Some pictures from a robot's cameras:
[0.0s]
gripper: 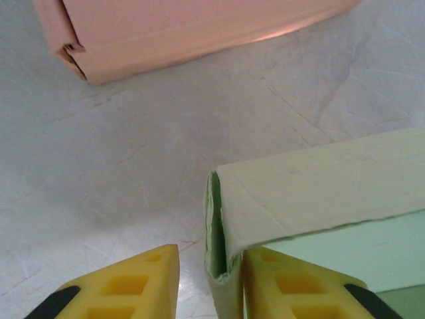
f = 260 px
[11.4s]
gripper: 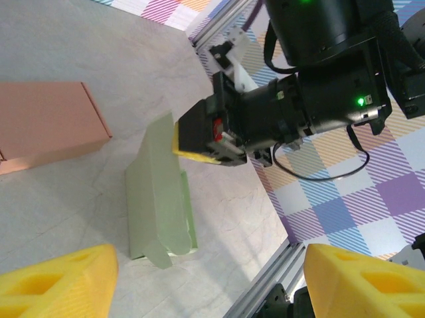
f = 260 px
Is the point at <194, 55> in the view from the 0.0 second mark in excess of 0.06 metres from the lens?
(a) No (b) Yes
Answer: (b) Yes
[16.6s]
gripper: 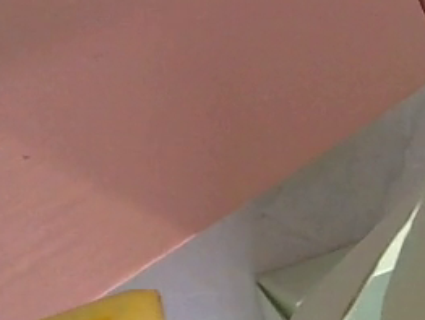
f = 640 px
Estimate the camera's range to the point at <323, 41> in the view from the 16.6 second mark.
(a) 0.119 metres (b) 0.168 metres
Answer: (b) 0.168 metres
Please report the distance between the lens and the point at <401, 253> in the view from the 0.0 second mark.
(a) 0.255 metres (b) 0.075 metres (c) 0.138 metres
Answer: (c) 0.138 metres
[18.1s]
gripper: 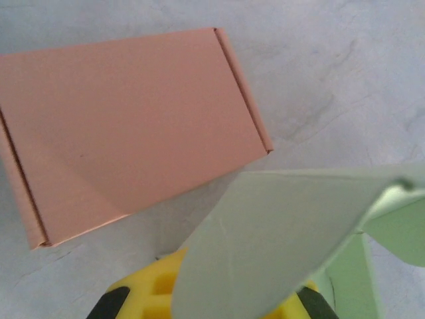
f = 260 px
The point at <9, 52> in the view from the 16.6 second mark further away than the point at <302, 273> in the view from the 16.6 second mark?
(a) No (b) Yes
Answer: (a) No
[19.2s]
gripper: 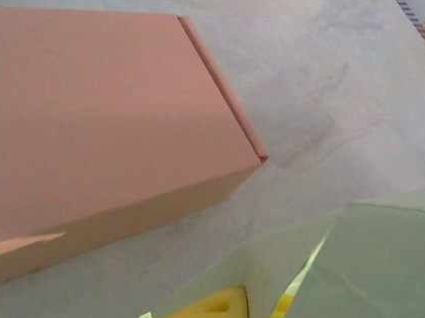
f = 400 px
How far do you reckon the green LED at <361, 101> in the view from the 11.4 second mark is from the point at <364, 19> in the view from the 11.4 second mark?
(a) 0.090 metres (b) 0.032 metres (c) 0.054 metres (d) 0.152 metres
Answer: (c) 0.054 metres
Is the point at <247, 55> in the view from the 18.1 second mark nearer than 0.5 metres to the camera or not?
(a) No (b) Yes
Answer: (b) Yes
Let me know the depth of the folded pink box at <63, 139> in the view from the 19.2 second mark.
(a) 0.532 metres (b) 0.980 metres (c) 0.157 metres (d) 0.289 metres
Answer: (c) 0.157 metres
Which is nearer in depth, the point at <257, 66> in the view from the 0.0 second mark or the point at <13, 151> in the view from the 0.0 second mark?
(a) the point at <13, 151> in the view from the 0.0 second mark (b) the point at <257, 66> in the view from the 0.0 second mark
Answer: (a) the point at <13, 151> in the view from the 0.0 second mark
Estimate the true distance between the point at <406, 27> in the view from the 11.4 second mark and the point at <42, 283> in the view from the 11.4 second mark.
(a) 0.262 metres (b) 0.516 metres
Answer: (a) 0.262 metres
